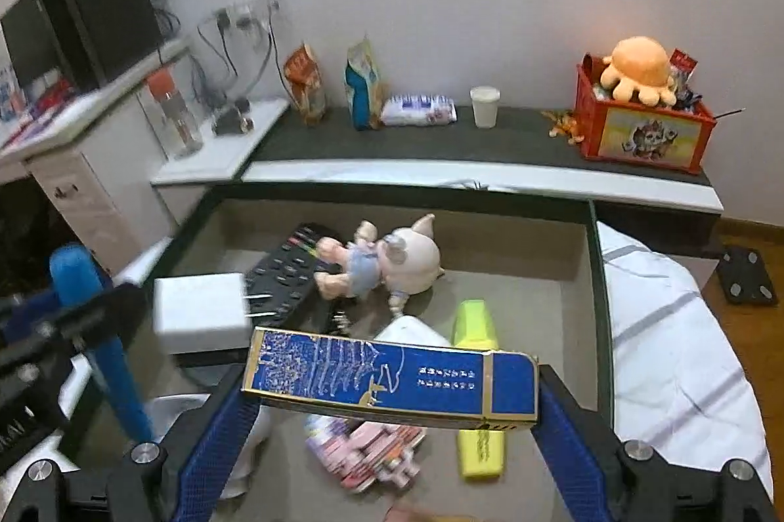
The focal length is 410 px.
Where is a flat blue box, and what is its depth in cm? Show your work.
Position in the image: (396, 383)
Opposite edges: (388, 423), (395, 343)
Size in the image = √((395 - 388)² + (423 - 343)²) = 80 px
True size ≈ 2.1 cm
Depth = focal length × true size / size in the image = 410 × 2.1 / 80 = 10.8 cm
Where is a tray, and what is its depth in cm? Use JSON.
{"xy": [597, 315], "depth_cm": 18.8}
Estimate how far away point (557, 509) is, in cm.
16.4
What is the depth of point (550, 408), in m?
0.092
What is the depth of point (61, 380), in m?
0.088
